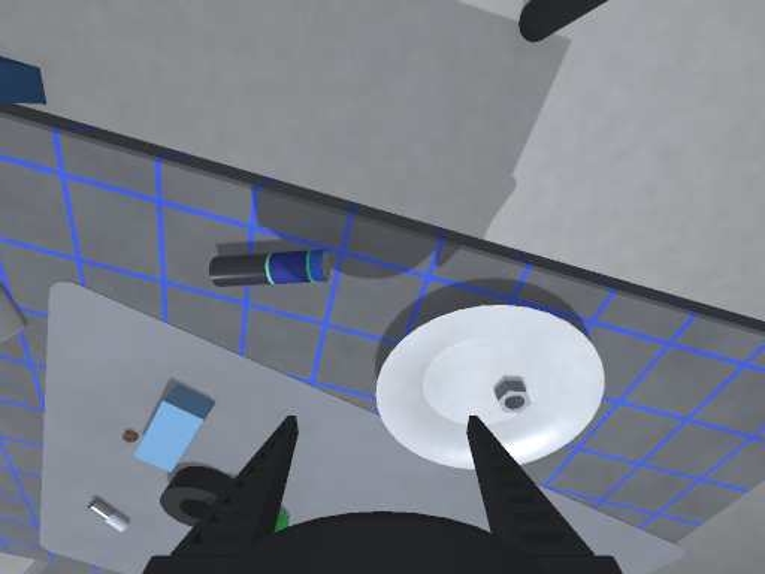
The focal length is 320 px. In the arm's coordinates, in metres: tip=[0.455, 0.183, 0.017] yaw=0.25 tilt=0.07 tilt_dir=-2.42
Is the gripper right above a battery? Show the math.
Battery: at (271, 268)
Spot straight below the gripper: (391, 310)
Gap right in the image ≈ -0.066 m
Gap up in the image ≈ 0.034 m
Image right, in the arm's axes = (cos(yaw), sin(yaw)) = (cos(0.25), sin(0.25)) = (0.969, 0.247)
Image up, in the arm's axes = (-sin(yaw), cos(yaw)) = (-0.247, 0.969)
Move = gap right · image right + gap up · image up = -0.066 · (0.969, 0.247) + 0.034 · (-0.247, 0.969) = (-0.072, 0.017) m
Goal = tip + move = (0.455, 0.183) + (-0.072, 0.017) = (0.383, 0.200) m
Length of the move = √((-0.072)² + 0.017²) = 0.074 m
Lined up (within 0.02 m)? 0.074 ≥ 0.02, so no
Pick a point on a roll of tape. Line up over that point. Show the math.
Roll of tape: at (193, 488)
Spot straight below the gripper: (391, 310)
Gap right in the image ≈ -0.166 m
Gap up in the image ≈ -0.172 m
Image right, in the arm's axes = (cos(yaw), sin(yaw)) = (cos(0.25), sin(0.25)) = (0.969, 0.247)
Image up, in the arm's axes = (-sin(yaw), cos(yaw)) = (-0.247, 0.969)
Move = gap right · image right + gap up · image up = -0.166 · (0.969, 0.247) + (-0.172) · (-0.247, 0.969) = (-0.118, -0.208) m
Goal = tip + move = (0.455, 0.183) + (-0.118, -0.208) = (0.337, -0.025) m
Length of the move = √((-0.118)² + (-0.208)²) = 0.239 m
Lined up before moving (within 0.02 m)? 0.239 ≥ 0.02, so no
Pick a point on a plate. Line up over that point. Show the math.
Plate: at (469, 374)
Spot straight below the gripper: (391, 310)
Gap right in the image ≈ 0.054 m
Gap up in the image ≈ -0.046 m
Image right, in the arm's axes = (cos(yaw), sin(yaw)) = (cos(0.25), sin(0.25)) = (0.969, 0.247)
Image up, in the arm's axes = (-sin(yaw), cos(yaw)) = (-0.247, 0.969)
Move = gap right · image right + gap up · image up = 0.054 · (0.969, 0.247) + (-0.046) · (-0.247, 0.969) = (0.064, -0.031) m
Goal = tip + move = (0.455, 0.183) + (0.064, -0.031) = (0.519, 0.152) m
Length of the move = √(0.064² + (-0.031)²) = 0.071 m
Lined up before moving (within 0.02 m)? 0.071 ≥ 0.02, so no
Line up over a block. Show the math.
Block: at (174, 428)
Spot straight below the gripper: (391, 310)
Gap right in the image ≈ -0.162 m
Gap up in the image ≈ -0.101 m
Image right, in the arm's axes = (cos(yaw), sin(yaw)) = (cos(0.25), sin(0.25)) = (0.969, 0.247)
Image up, in the arm's axes = (-sin(yaw), cos(yaw)) = (-0.247, 0.969)
Move = gap right · image right + gap up · image up = -0.162 · (0.969, 0.247) + (-0.101) · (-0.247, 0.969) = (-0.132, -0.138) m
Goal = tip + move = (0.455, 0.183) + (-0.132, -0.138) = (0.323, 0.045) m
Length of the move = √((-0.132)² + (-0.138)²) = 0.191 m
Lined up before moving (within 0.02 m)? 0.191 ≥ 0.02, so no
